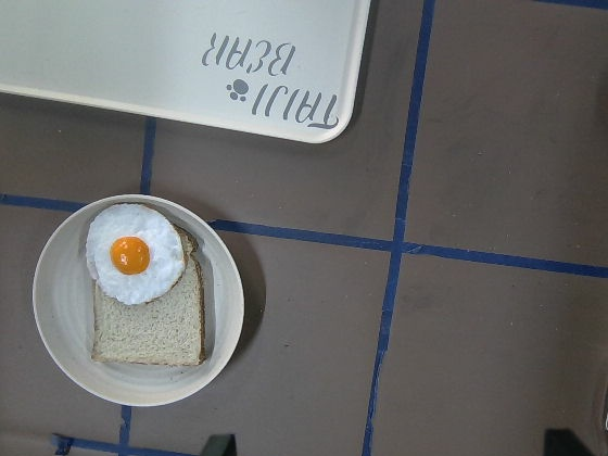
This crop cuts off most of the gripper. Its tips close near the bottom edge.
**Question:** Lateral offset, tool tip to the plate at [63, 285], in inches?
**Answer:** About 11.4 inches to the left, I think.

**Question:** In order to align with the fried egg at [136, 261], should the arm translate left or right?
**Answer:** I'd say left.

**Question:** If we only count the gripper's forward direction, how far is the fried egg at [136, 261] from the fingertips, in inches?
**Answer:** 11.9 inches ahead.

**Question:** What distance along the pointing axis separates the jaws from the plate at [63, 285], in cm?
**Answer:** Roughly 32.6 centimeters ahead of the tips.

